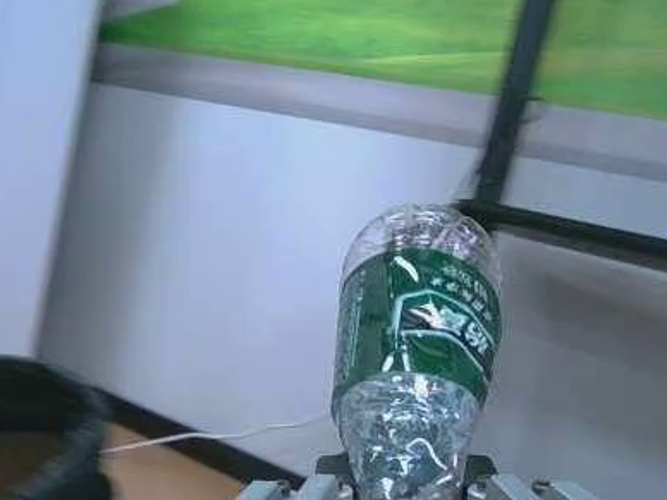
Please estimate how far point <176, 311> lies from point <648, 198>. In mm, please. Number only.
886
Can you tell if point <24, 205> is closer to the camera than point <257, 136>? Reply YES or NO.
YES
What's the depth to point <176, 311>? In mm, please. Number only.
1351
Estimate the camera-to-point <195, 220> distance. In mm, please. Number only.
1344
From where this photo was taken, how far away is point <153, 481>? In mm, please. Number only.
1175
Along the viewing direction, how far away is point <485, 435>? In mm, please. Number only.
1043
